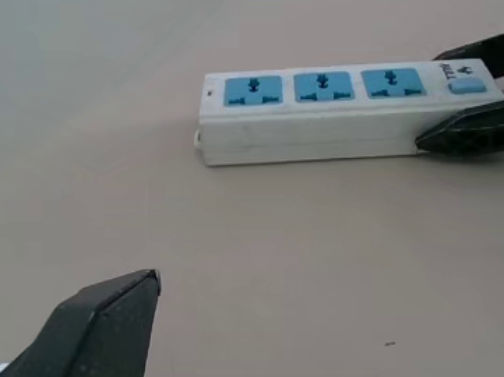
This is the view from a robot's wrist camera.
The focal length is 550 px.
If someone at the camera is told to take the leftmost of the two, which do they pick, the blue switch or the power strip?
A: the power strip
B: the blue switch
Answer: A
Would you need to subtract from the power strip's x-coordinate to reach the centre's x?
A: no
B: yes
Answer: B
Tapping the blue switch on its left edge sends it which way, away from the centre or toward the centre of the image?
A: away from the centre
B: toward the centre
Answer: A
